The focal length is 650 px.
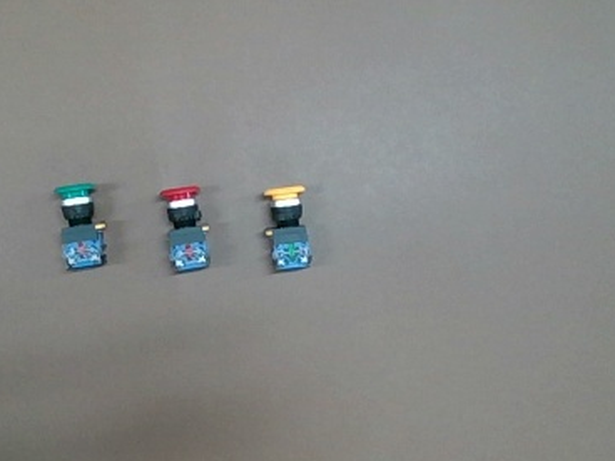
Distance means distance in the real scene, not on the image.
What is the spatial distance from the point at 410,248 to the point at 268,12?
0.869 ft

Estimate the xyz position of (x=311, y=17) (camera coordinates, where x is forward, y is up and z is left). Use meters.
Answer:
(0.629, 0.204, -0.003)

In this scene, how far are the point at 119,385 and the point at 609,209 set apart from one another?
1.673 feet

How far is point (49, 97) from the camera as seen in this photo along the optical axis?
0.610m

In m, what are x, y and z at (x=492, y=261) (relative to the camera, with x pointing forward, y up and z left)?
(0.644, -0.031, -0.180)

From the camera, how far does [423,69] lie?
2.094 ft

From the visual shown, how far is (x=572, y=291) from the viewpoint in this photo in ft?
2.133

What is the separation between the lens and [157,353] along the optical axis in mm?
619

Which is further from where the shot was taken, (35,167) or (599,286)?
(599,286)

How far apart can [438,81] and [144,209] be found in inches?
12.21

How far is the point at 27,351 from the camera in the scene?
2.000 feet

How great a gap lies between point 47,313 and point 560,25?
0.571 meters

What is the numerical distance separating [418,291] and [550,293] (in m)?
0.131

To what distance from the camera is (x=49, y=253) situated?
61.1cm

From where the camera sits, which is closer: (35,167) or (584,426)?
(35,167)

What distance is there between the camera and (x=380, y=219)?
636 millimetres

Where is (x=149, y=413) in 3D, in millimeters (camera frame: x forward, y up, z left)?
(619, -180, 155)

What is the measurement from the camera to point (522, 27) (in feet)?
2.117

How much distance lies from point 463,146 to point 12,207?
441 millimetres

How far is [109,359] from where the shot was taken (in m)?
0.616
